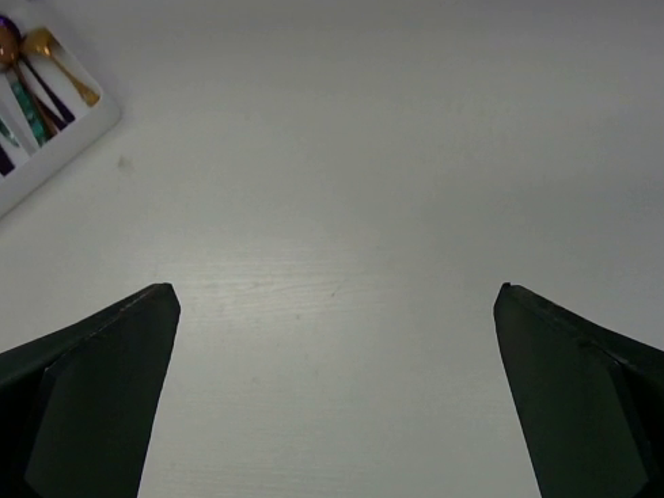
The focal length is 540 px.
Question: Range to the point at <425, 204>?
Answer: 18.9 inches, roughly.

Question: Report the point-to-point distance between the point at <425, 204> and the point at <470, 7>.
Answer: approx 9.0 inches

Question: From the camera, how far is the point at <416, 305>?
Answer: Roughly 17.7 inches.

Question: Could you work out the distance between the point at <603, 22> and the point at <228, 440>?
Answer: Roughly 20.4 inches.

Question: how far is the point at <611, 367> from the point at <416, 305> in real life
Answer: I'd say 14.5 inches.

Question: the depth at the point at <611, 367>?
Answer: Around 3.4 inches.

Question: Give the depth of the point at <603, 22> relative to the camera.
Answer: Maybe 20.0 inches.

Question: The point at <228, 440> vs the point at <470, 7>: is the first one nearer the camera? Reply YES or NO.
Answer: YES.

